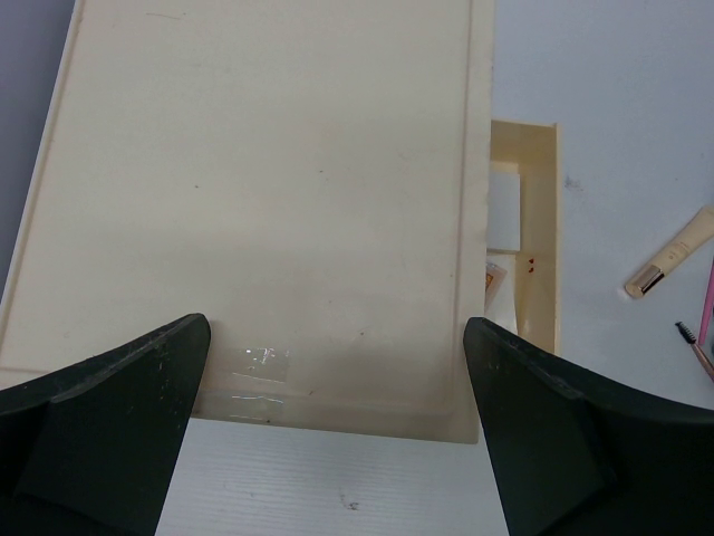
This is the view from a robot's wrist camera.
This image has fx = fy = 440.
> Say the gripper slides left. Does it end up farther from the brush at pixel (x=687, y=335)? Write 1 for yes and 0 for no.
1
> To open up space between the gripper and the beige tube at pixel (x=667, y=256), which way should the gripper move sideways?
left
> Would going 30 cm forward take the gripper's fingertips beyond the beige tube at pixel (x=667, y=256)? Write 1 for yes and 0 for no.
1
